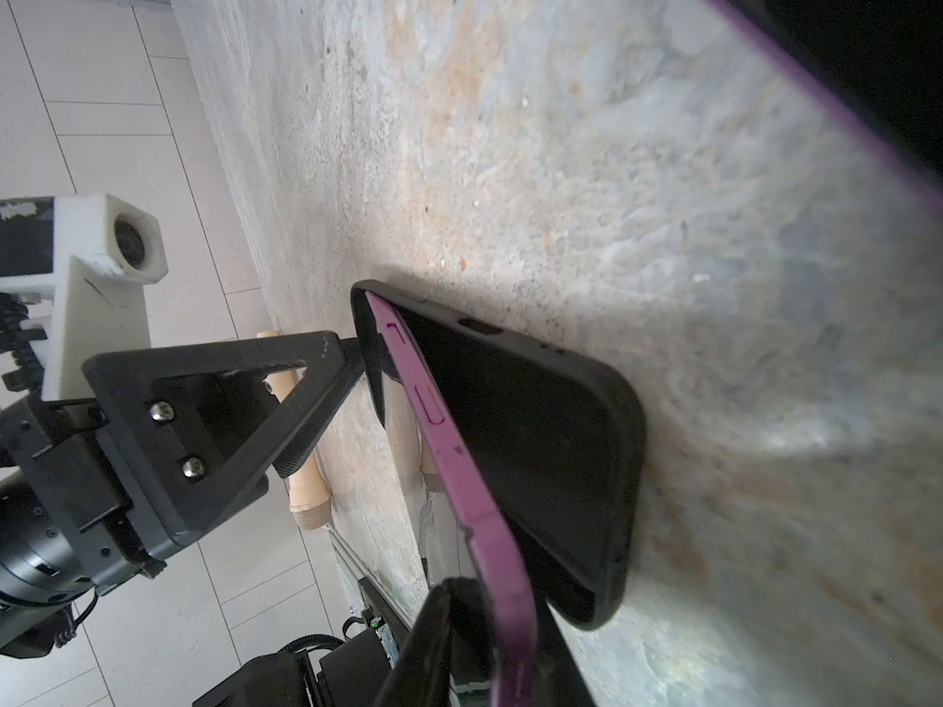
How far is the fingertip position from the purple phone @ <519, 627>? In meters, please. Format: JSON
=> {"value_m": 0.03}
